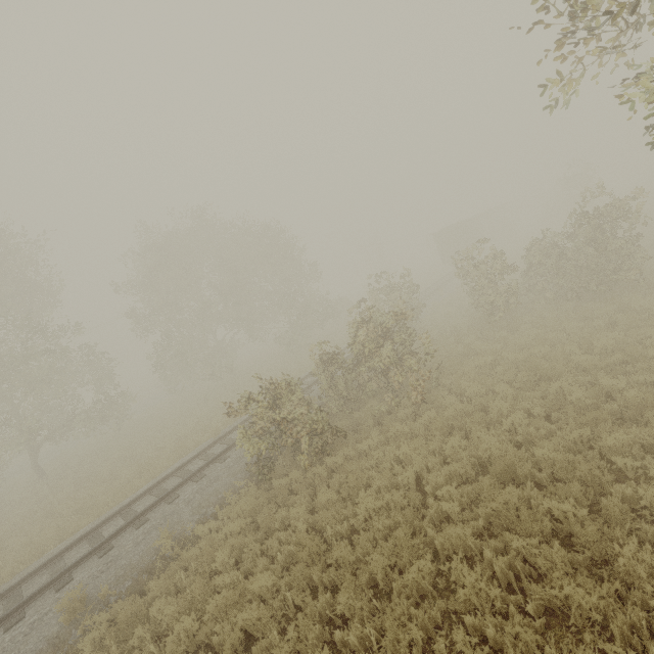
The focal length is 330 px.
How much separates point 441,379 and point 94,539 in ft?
42.6

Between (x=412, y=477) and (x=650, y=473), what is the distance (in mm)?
4343

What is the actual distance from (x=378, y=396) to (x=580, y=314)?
28.6 feet

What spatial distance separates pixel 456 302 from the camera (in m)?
24.3

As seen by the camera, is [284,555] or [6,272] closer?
[284,555]

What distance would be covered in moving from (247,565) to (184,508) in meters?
4.06

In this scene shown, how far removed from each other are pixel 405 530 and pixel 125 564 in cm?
791

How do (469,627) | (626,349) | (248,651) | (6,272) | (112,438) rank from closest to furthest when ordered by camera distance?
(469,627)
(248,651)
(626,349)
(6,272)
(112,438)

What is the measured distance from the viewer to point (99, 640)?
711 cm

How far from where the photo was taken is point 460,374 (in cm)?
1229

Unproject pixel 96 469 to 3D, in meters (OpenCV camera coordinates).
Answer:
(-13.54, 8.38, 19.22)

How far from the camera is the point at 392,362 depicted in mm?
10805

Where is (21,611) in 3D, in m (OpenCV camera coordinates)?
(-7.77, 7.25, 8.33)

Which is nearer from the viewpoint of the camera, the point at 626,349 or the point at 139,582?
the point at 139,582

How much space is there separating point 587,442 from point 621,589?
143 inches

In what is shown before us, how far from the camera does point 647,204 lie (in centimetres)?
2984

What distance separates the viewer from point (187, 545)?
30.2 ft

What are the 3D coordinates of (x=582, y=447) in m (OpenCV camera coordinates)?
(5.59, 2.62, 7.14)

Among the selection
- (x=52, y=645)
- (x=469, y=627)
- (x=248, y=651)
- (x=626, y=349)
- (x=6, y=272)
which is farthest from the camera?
(x=6, y=272)

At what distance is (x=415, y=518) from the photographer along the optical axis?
6.89 m

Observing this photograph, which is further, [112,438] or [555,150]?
[555,150]

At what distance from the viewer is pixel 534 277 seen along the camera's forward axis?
53.7ft
